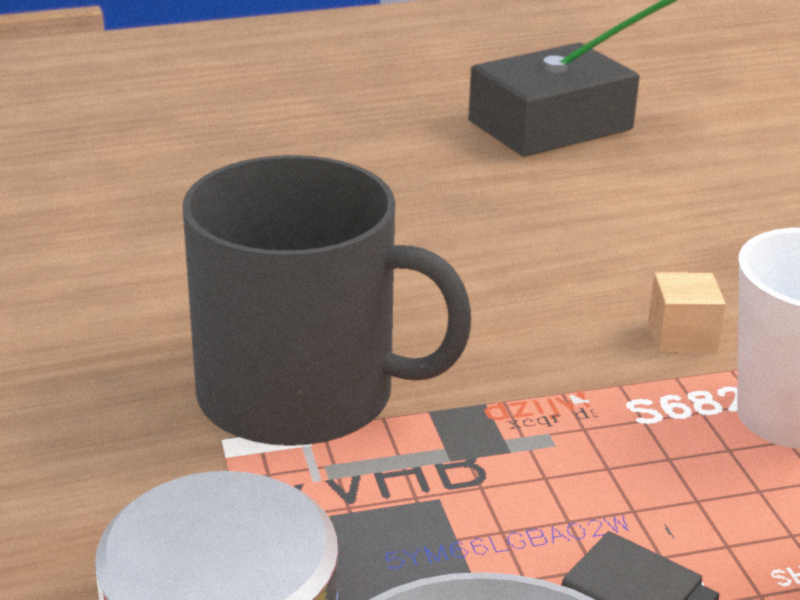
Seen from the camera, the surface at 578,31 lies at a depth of 101.6 centimeters.
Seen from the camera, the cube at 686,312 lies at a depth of 64.2 centimeters.
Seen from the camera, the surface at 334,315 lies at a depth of 55.5 centimeters.
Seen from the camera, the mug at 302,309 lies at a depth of 54.9 centimeters.
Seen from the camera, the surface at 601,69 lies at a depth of 84.5 centimeters.
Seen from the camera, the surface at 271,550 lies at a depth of 47.8 centimeters.
